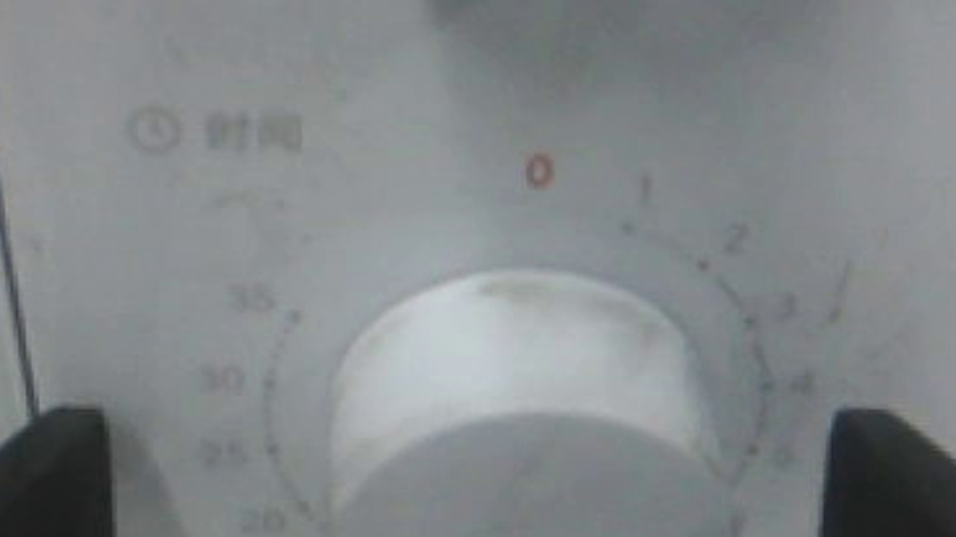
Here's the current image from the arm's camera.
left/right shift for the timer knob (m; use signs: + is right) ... 0.004
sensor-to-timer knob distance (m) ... 0.105
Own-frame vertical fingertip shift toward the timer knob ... up
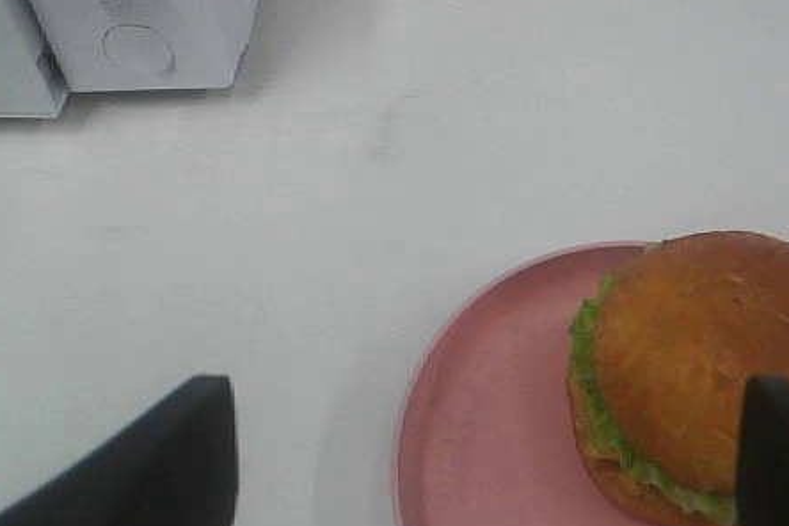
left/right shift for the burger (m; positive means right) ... 0.079
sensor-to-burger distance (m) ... 0.294
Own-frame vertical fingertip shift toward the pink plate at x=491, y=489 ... down
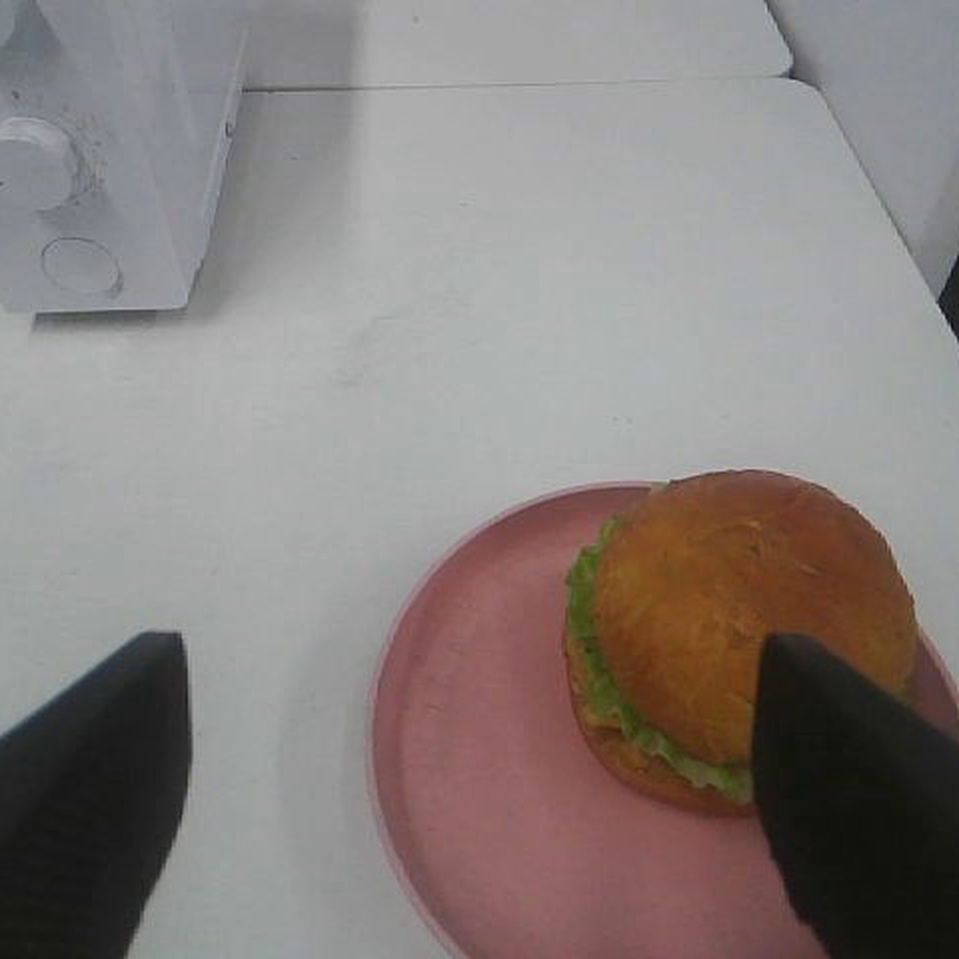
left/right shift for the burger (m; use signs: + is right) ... 0.079
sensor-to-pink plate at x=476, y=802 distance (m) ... 0.353
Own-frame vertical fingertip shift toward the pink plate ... down
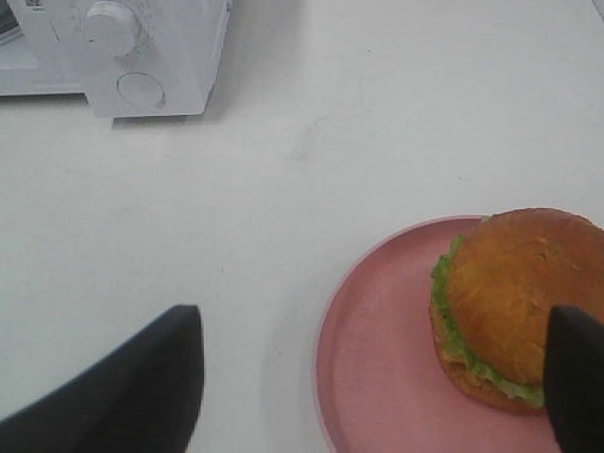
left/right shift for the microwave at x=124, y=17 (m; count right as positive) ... -0.174
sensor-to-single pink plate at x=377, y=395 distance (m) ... 0.358
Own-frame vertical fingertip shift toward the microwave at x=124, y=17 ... up
